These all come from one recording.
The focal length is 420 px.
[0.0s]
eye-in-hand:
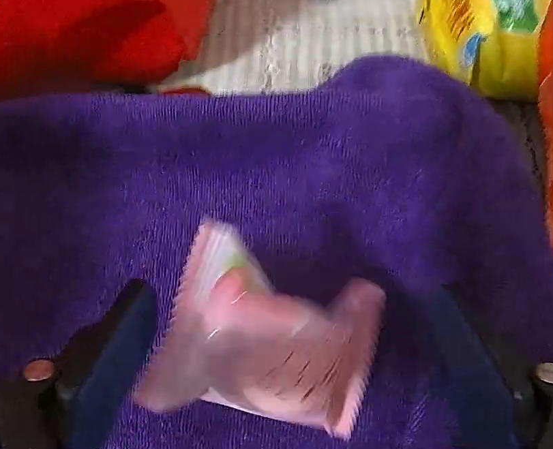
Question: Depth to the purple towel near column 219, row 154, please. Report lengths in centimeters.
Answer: About 14.7 cm.

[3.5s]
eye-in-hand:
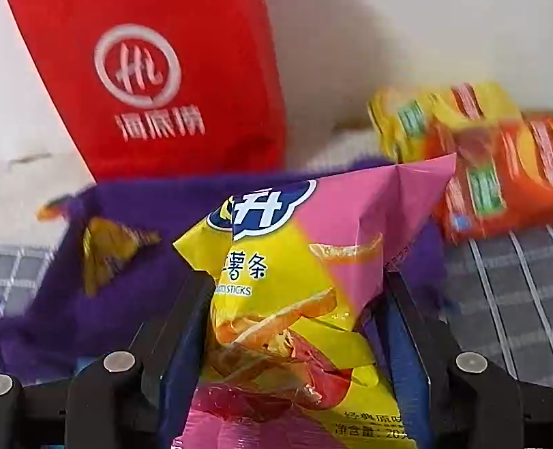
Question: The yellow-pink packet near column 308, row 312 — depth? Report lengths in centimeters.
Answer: About 9.3 cm.

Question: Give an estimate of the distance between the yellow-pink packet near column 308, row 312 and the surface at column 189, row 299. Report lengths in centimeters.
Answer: About 3.0 cm.

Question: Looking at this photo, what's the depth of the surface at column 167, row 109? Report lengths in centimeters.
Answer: About 37.7 cm.

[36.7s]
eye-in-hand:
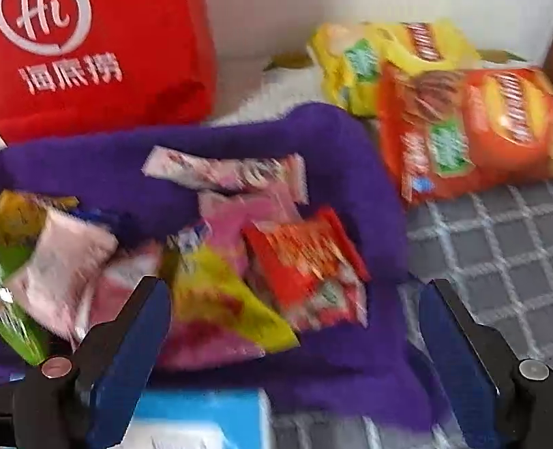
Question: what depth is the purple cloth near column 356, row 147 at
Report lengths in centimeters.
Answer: About 30.5 cm.

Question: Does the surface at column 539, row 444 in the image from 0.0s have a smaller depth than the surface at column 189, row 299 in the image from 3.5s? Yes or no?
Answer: Yes.

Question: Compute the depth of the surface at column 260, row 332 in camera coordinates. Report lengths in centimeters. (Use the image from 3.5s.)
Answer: About 9.3 cm.

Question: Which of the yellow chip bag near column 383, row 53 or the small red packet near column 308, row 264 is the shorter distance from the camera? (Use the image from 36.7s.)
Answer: The small red packet.

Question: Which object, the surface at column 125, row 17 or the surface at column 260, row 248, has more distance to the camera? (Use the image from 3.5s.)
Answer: The surface at column 125, row 17.

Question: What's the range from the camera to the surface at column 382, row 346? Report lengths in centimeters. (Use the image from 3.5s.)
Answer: About 10.3 cm.

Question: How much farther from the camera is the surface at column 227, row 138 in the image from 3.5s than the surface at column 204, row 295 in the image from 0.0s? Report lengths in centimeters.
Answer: 27.6 cm.

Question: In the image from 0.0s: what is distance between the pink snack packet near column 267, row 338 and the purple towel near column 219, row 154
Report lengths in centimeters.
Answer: About 6.6 cm.

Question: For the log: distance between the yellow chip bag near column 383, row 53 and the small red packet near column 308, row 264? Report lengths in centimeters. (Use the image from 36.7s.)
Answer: About 21.3 cm.

